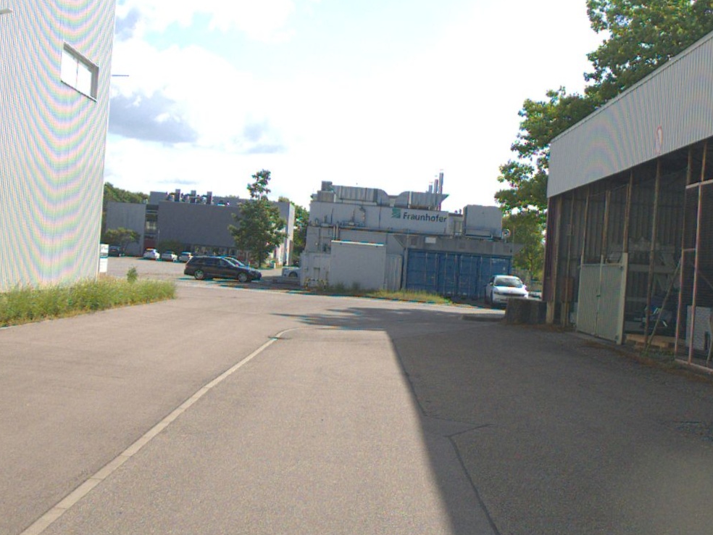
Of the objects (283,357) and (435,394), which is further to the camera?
(283,357)

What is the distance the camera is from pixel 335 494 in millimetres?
7965

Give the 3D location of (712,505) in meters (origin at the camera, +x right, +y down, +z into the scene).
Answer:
(2.47, 1.57, 8.05)

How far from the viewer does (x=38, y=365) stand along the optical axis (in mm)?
14921

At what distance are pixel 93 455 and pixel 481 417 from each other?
4720 mm

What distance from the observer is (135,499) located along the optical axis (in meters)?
7.57

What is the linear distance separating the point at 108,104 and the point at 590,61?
1704cm

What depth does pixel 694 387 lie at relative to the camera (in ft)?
56.3

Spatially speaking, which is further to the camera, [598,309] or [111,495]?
[598,309]

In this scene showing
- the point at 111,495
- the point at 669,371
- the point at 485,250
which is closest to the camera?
the point at 111,495

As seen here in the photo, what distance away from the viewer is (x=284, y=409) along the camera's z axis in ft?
40.8

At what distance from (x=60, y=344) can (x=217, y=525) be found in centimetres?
1173

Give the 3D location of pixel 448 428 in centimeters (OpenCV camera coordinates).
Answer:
(90, 151, 1146)

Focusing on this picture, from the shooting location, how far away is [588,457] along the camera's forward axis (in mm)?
10077

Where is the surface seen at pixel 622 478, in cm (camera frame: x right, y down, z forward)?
(209, 158, 915)

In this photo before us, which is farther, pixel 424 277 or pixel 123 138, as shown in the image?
pixel 424 277

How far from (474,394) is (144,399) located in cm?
436

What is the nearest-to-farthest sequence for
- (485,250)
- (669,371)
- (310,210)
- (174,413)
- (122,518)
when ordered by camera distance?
(122,518), (174,413), (669,371), (485,250), (310,210)

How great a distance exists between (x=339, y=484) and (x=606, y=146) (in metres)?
21.7

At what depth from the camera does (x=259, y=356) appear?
19859 millimetres

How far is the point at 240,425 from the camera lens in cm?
1105

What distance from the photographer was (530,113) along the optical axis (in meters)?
47.5

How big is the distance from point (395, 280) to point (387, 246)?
401 centimetres
